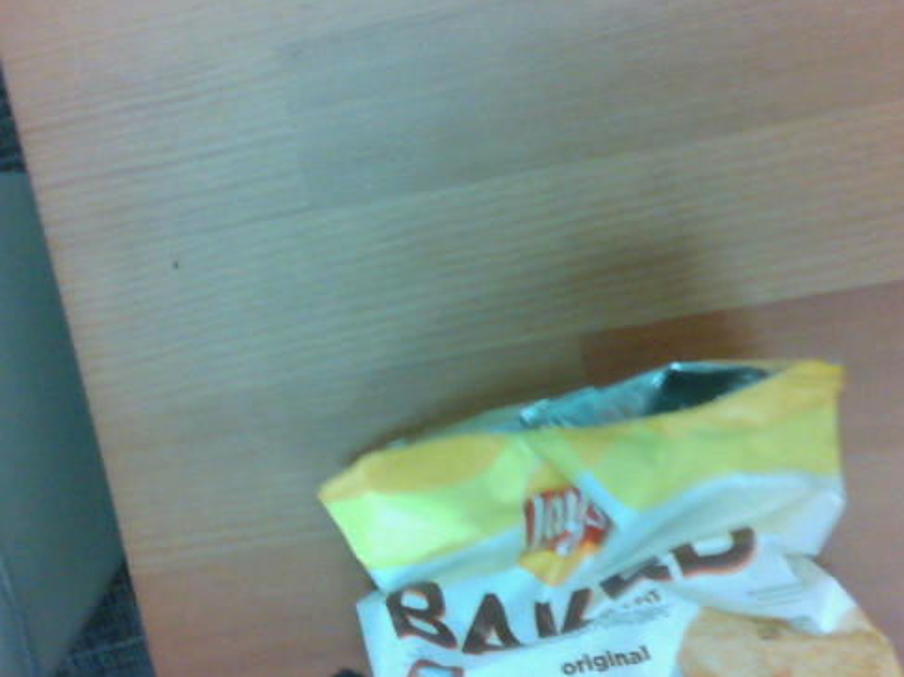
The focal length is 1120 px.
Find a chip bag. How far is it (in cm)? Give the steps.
Position in the image: (587, 559)
Edges: (370, 655), (821, 546)
Size in pixels = sqrt((821 - 370)**2 + (655 - 546)**2) = 464 px
True size ~ 10.6 cm
Depth = focal length * true size / size in pixels = 1120 * 10.6 / 464 = 25.6 cm
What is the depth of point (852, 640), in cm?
25.7
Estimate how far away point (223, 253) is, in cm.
27.0
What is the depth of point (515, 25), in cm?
25.7
